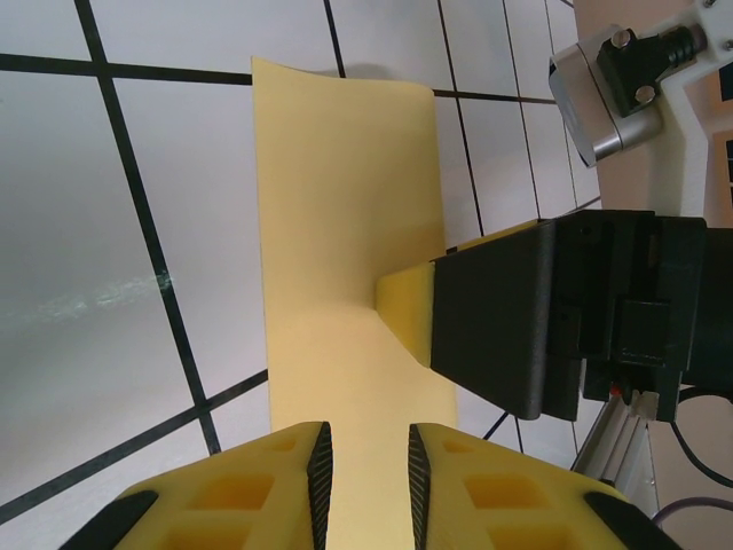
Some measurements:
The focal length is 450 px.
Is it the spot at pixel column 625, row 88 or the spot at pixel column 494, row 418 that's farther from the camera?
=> the spot at pixel column 494, row 418
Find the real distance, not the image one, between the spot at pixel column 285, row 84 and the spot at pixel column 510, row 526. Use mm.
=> 161 mm
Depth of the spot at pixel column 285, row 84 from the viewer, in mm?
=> 170 mm
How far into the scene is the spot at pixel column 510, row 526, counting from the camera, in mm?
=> 57 mm
